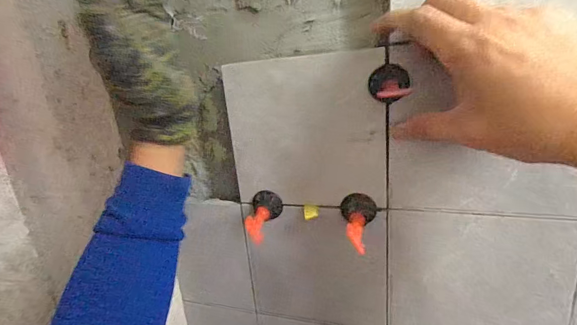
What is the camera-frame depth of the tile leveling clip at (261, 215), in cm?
33.4
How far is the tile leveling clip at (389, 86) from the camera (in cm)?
27.1
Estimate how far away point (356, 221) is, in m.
0.285
